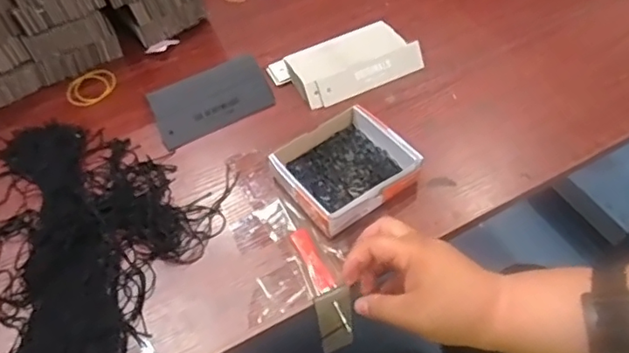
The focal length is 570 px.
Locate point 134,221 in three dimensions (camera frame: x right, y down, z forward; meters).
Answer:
(-0.169, 0.042, 0.533)

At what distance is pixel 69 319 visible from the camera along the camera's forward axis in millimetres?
479

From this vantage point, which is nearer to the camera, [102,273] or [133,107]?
[102,273]

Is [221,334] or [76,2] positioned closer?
[221,334]

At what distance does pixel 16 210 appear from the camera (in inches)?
22.07

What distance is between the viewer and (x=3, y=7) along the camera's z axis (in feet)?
1.945

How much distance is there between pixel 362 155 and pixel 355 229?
8.4cm

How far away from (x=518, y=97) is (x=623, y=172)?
0.923m

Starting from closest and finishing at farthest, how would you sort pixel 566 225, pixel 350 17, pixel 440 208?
pixel 440 208, pixel 350 17, pixel 566 225

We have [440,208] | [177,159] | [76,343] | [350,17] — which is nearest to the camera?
[76,343]

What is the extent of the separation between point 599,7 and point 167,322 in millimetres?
601

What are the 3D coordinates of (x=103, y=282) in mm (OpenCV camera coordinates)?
(-187, 94, 503)

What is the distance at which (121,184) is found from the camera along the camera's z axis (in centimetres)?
56.9

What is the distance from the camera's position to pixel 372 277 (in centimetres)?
48.6

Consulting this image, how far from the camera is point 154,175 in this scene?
22.71 inches

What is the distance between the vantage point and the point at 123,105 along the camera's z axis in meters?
0.647

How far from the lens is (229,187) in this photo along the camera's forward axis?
0.566 m

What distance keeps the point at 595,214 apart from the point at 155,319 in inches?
41.39

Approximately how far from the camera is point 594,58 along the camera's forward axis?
25.11 inches

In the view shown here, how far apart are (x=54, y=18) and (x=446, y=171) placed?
1.481 ft

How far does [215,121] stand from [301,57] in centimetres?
12.1

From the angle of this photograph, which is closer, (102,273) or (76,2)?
(102,273)

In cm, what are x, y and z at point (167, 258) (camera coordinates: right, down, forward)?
(-13.5, 7.5, 52.0)
